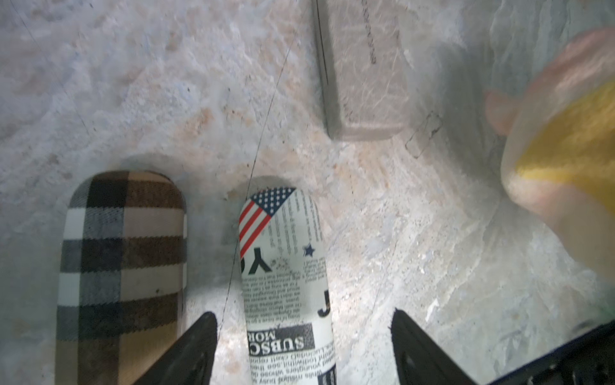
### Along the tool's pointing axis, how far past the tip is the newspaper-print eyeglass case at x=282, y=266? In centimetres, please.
5.0 centimetres.

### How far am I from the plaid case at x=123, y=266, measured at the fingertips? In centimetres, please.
10.7 centimetres.

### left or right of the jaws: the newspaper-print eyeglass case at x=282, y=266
Left.

